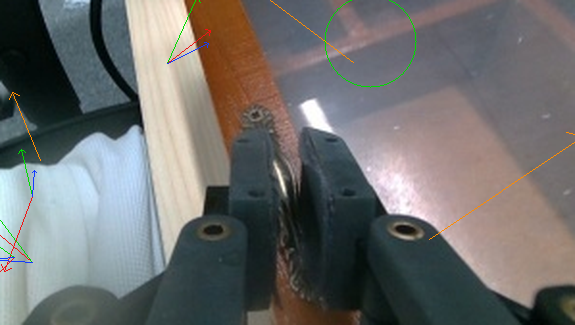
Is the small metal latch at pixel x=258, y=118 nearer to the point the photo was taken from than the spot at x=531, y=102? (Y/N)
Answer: Y
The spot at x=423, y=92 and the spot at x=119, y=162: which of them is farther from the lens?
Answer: The spot at x=119, y=162 is the more distant one.
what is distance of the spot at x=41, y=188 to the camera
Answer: Maybe 29.7 cm.
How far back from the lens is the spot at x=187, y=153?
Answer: The depth is 21.9 cm.
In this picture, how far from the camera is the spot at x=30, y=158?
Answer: Its depth is about 41.4 cm.
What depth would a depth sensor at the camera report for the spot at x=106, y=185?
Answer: Estimated at 30.6 cm.
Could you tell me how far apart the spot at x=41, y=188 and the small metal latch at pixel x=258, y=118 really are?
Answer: The distance is about 22.2 cm.
